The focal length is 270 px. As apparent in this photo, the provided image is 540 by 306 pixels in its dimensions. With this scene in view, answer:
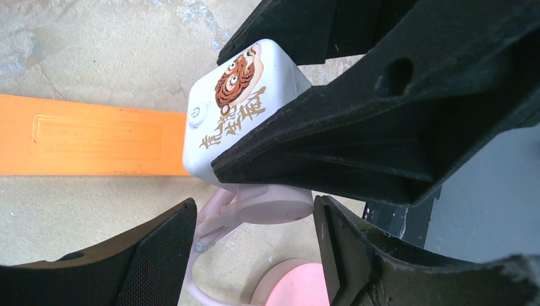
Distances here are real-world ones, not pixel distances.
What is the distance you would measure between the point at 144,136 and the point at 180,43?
4.24 inches

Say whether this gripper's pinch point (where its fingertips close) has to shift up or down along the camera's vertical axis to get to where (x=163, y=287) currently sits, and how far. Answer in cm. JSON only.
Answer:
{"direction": "down", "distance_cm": 2.5}

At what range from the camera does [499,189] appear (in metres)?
0.497

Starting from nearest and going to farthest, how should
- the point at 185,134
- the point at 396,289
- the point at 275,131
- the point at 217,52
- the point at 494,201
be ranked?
1. the point at 396,289
2. the point at 275,131
3. the point at 185,134
4. the point at 217,52
5. the point at 494,201

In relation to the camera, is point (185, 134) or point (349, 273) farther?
point (185, 134)

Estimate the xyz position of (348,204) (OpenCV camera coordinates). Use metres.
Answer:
(0.089, 0.059, 0.329)

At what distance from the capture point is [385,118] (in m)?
0.080

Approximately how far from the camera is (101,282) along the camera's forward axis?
65 mm

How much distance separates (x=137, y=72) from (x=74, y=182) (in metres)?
0.103

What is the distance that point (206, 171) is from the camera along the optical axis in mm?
120

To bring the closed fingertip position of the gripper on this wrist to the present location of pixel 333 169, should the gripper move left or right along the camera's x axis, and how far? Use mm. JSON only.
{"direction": "right", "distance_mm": 31}

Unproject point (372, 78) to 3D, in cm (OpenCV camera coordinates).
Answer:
(2.3, -1.8, 6.3)

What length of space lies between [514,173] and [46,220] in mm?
726

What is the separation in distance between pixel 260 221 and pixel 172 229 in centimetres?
4.2

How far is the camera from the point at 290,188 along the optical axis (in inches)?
4.67

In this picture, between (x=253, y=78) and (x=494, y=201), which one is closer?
(x=253, y=78)

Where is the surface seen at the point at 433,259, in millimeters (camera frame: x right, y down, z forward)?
(43, 28, 73)

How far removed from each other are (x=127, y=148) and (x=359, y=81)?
18.2cm

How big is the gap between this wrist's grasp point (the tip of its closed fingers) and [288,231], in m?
0.148

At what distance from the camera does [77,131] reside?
18.3cm

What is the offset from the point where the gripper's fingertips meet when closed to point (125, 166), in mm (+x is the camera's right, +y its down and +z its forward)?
(-99, -16, 46)

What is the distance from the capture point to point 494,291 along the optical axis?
0.042 meters

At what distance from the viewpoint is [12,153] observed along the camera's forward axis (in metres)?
0.166

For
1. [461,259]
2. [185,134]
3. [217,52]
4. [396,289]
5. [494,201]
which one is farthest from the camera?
[494,201]

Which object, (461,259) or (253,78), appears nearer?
(253,78)

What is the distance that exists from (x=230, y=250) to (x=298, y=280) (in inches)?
2.86

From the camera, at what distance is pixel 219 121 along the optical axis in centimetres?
11.9
